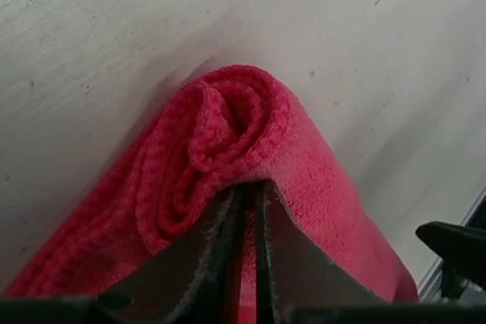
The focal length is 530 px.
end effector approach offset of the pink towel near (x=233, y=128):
0.3 in
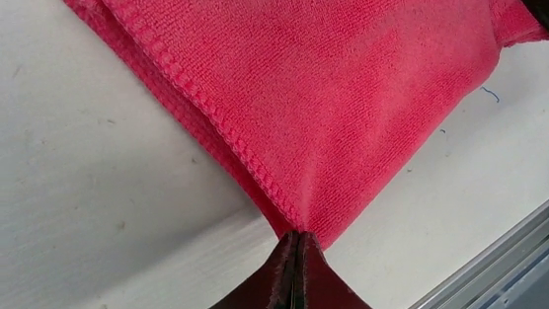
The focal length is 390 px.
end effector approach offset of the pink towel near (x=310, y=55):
2.2 in
